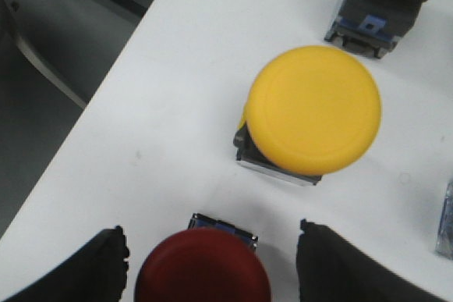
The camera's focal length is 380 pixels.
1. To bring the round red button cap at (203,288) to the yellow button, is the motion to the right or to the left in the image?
right
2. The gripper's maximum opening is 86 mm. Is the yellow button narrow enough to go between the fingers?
Yes
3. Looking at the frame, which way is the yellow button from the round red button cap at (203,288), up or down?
up
